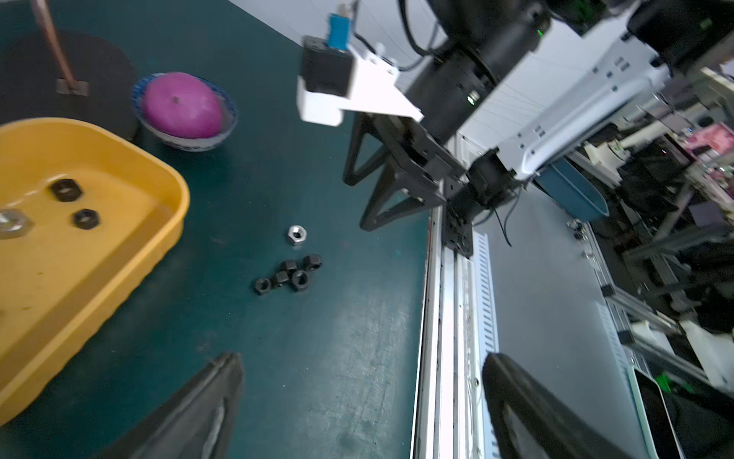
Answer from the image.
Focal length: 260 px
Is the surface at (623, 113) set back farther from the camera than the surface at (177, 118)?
yes
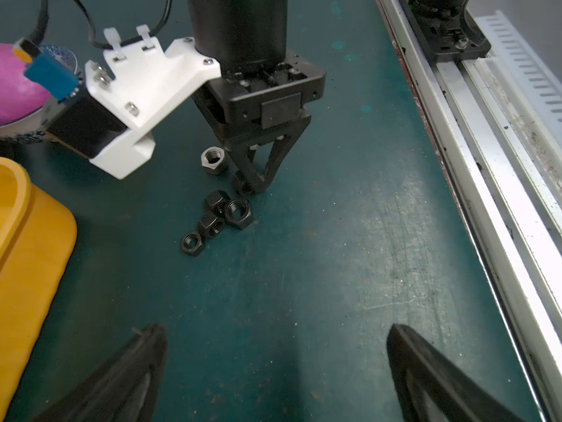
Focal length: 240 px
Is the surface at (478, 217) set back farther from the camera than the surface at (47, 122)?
yes
